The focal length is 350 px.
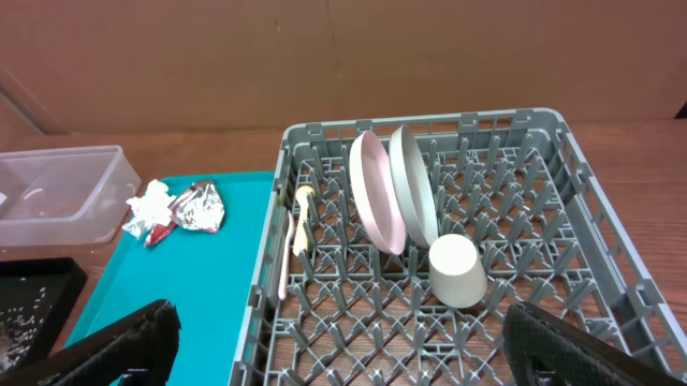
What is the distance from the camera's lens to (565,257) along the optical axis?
1.574 feet

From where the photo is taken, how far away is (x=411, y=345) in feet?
1.54

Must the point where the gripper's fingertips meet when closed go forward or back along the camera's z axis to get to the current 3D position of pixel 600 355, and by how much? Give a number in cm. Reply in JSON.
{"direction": "back", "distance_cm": 3.2}

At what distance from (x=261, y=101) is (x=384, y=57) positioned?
0.29m

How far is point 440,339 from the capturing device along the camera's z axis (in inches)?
18.44

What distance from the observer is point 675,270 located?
49.0 centimetres

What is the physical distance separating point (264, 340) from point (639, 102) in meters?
0.80

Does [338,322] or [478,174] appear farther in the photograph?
[478,174]

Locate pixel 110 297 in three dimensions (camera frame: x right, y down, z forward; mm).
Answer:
(-397, 183, 595)

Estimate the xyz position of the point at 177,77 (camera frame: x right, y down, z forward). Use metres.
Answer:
(-0.353, -0.247, 0.751)

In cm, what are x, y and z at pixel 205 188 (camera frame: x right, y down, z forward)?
(-26.0, -0.6, 67.1)

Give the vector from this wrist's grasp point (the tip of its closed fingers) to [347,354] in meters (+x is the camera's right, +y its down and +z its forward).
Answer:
(0.010, 0.186, 0.376)

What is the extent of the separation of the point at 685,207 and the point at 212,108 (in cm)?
91.0

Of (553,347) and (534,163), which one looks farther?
(534,163)

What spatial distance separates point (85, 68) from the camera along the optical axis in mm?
759

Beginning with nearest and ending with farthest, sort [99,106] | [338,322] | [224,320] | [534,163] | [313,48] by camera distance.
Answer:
[338,322] → [224,320] → [534,163] → [313,48] → [99,106]

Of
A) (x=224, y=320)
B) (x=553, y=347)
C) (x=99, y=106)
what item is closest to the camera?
(x=553, y=347)

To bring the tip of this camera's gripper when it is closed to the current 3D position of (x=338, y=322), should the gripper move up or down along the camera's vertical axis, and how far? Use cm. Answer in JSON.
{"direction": "down", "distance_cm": 15.4}

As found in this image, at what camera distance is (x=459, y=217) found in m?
0.59

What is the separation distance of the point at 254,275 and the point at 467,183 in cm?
38.9

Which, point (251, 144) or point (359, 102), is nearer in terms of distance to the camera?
point (359, 102)

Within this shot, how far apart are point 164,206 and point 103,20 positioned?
383 mm

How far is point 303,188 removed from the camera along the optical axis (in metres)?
0.61

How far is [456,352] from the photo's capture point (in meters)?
0.45

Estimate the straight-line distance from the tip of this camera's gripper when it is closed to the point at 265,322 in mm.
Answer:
419

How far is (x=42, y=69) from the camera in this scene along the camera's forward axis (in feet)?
2.55

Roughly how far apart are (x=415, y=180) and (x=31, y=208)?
842mm
